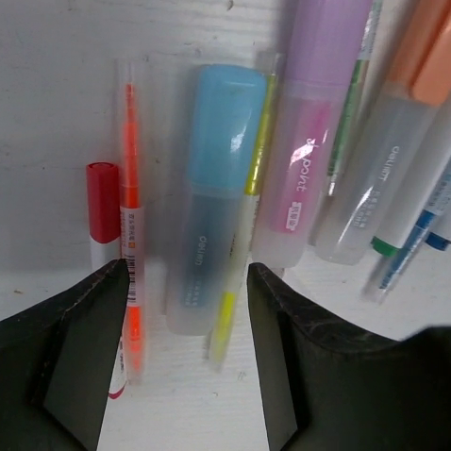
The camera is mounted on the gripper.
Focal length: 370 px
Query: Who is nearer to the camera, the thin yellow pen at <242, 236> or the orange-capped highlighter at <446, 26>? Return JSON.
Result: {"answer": "orange-capped highlighter"}
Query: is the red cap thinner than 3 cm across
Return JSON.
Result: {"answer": true}
